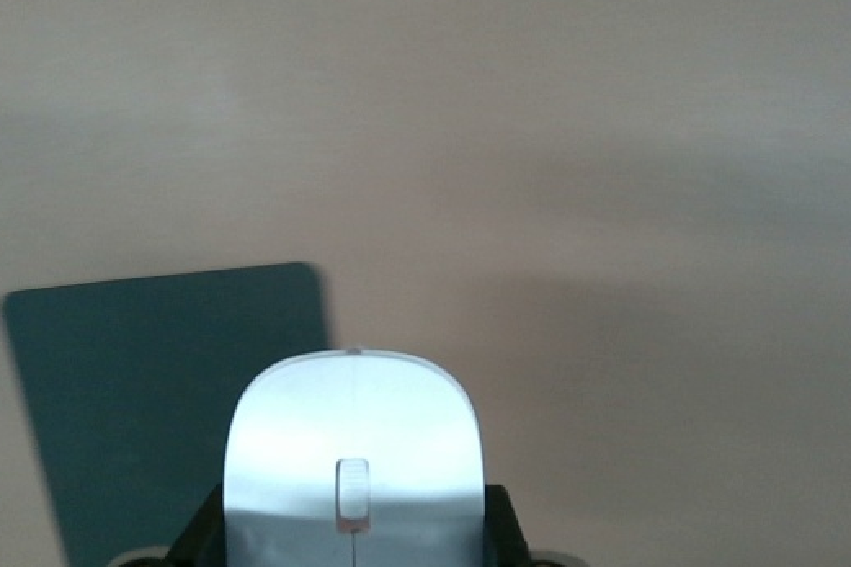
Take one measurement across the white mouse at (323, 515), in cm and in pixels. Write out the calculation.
Actual span ≈ 5.4 cm
Opposite edges: (226, 517), (482, 514)
Span in pixels = √((482 - 226)² + (517 - 514)²) = 256 px
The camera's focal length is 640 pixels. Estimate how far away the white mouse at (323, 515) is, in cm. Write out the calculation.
Depth = focal length · actual span / span in pixels = 640 · 5.4 / 256 = 13.5 cm
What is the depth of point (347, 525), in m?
0.130
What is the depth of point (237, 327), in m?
0.303
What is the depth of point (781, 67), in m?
0.264
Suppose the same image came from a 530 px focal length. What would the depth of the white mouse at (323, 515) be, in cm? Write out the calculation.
Depth = focal length · actual span / span in pixels = 530 · 5.4 / 256 = 11.2 cm
